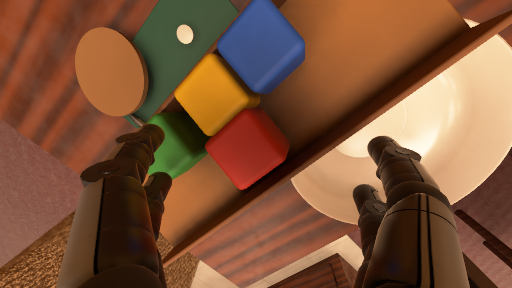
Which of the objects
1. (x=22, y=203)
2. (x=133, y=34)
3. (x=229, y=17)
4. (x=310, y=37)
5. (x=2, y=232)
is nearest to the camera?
(x=310, y=37)

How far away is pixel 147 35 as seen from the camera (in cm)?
26.4

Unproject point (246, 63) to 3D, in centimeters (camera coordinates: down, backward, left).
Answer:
(-5.6, -13.4, 0.7)

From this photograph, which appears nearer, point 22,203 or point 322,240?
point 322,240

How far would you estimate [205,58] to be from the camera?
14.1cm

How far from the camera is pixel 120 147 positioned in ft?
0.300

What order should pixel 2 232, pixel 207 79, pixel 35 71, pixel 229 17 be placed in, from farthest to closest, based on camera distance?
pixel 2 232, pixel 35 71, pixel 229 17, pixel 207 79

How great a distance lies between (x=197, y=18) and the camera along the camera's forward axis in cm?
25.3

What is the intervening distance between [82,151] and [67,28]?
203mm

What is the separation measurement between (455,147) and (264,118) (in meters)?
0.291

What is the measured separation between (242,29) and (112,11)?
25.3 cm

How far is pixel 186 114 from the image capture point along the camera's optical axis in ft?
0.635

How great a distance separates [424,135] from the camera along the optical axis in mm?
287

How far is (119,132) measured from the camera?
0.338m

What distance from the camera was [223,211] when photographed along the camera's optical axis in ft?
0.712

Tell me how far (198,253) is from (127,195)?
466mm

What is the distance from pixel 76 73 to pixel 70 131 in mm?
115

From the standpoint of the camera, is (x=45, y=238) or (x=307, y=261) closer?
(x=45, y=238)

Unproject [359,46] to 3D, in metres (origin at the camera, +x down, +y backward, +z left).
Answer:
(-0.079, -0.157, -0.084)

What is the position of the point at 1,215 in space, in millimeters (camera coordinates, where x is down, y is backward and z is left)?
(569, -1545, 2027)

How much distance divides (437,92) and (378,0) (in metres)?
0.190

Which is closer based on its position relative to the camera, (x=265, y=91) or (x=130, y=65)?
(x=265, y=91)

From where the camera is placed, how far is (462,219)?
120.1cm
